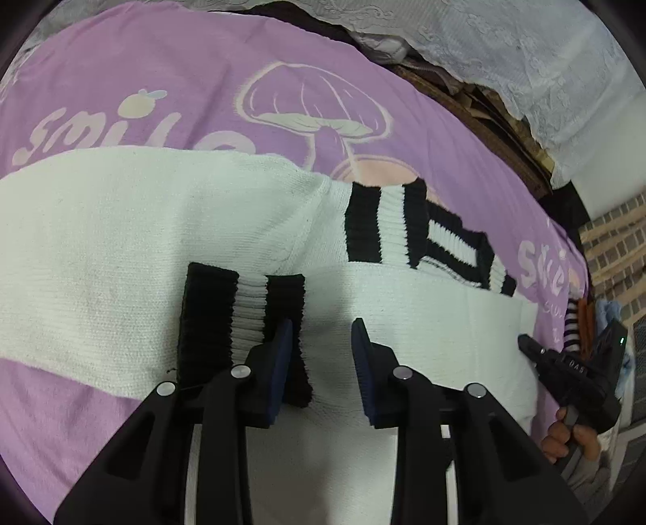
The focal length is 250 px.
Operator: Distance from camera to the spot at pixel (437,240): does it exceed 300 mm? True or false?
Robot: False.
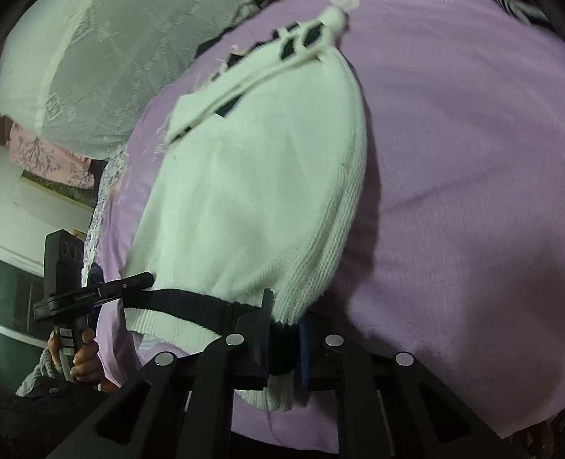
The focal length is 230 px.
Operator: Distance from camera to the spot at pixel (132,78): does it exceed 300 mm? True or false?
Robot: True.
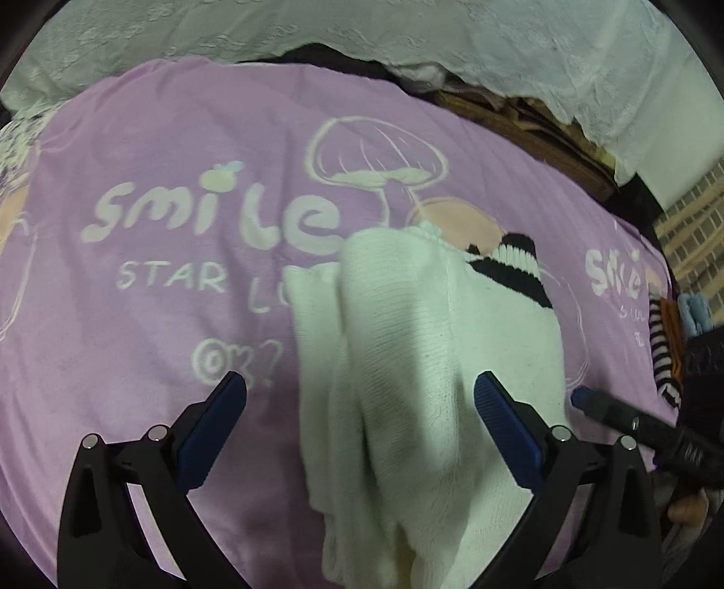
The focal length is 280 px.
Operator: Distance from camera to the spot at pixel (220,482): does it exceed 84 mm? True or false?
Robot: True.
